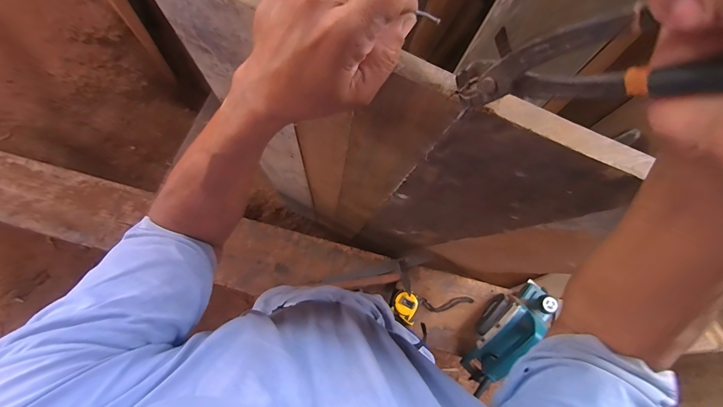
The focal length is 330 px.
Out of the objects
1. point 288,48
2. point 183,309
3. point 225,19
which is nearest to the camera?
point 288,48

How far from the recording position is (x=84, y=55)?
44.70 inches

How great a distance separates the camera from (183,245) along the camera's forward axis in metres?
0.333

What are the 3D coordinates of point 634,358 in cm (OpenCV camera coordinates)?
(20.6, 11.7, 24.8)

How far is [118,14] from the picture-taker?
1.110m

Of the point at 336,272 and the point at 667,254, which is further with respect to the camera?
the point at 336,272

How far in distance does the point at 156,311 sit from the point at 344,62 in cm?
24.9

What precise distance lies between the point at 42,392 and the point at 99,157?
1.399m

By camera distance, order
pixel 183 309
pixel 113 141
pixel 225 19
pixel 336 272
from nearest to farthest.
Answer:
pixel 225 19
pixel 183 309
pixel 336 272
pixel 113 141

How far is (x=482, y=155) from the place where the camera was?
30.4cm

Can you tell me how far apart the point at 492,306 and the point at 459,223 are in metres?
0.328

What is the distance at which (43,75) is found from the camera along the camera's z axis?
110.0 cm

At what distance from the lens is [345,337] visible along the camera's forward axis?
1.200ft

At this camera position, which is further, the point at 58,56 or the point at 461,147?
the point at 58,56

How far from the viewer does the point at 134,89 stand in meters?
1.185

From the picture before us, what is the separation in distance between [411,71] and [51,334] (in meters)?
0.309

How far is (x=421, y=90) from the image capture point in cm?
25.1

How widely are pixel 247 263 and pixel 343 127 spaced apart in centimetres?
59.7

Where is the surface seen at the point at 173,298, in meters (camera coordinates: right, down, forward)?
(-0.167, 0.085, 0.292)

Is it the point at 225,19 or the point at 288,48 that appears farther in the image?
the point at 225,19

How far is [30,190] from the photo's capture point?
0.877 m

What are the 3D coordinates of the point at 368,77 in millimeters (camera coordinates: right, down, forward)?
(5, -88, 230)

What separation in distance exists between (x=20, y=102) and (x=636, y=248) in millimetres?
1737
